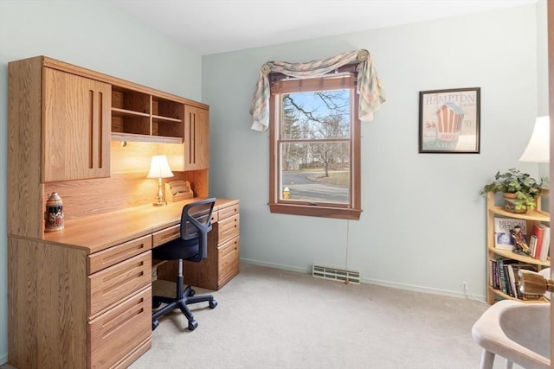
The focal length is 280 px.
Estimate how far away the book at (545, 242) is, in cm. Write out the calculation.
Opposite edges: (544, 224), (544, 261)
True size ~ 28.7 cm
Size in the image = 261 - 224 = 37 px
Depth = focal length * true size / size in the image = 280 * 28.7 / 37 = 217.2 cm
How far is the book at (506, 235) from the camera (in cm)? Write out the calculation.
Opposite edges: (494, 233), (526, 233)
True size ~ 28.3 cm
Size in the image = 526 - 494 = 32 px
Depth = focal length * true size / size in the image = 280 * 28.3 / 32 = 247.6 cm
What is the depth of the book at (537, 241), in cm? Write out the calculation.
Opposite edges: (538, 224), (533, 258)
True size ~ 27.4 cm
Size in the image = sqrt((538 - 533)**2 + (258 - 224)**2) = 34 px
Depth = focal length * true size / size in the image = 280 * 27.4 / 34 = 225.6 cm
